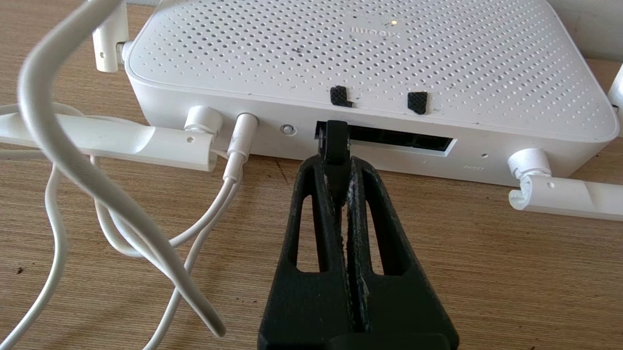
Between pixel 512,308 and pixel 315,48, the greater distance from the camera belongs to pixel 315,48.
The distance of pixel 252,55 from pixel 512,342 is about 15.3 cm.
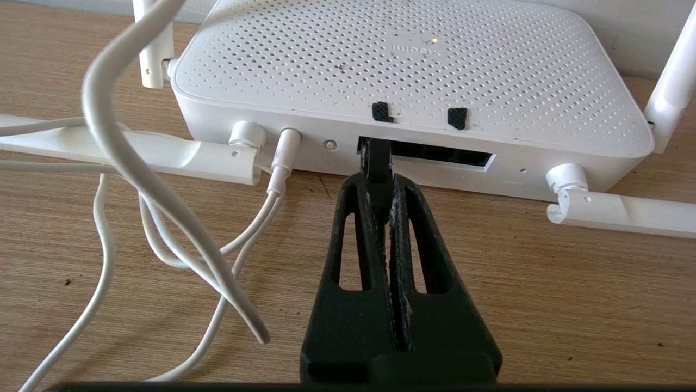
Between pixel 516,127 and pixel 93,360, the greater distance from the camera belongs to pixel 516,127.
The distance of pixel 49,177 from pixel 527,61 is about 23.3 cm.
